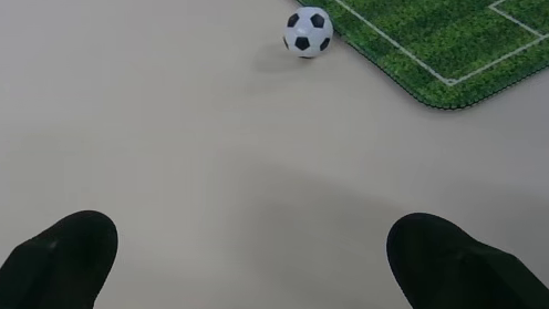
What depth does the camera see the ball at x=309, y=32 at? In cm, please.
21.8 cm
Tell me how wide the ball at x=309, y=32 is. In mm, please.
25 mm
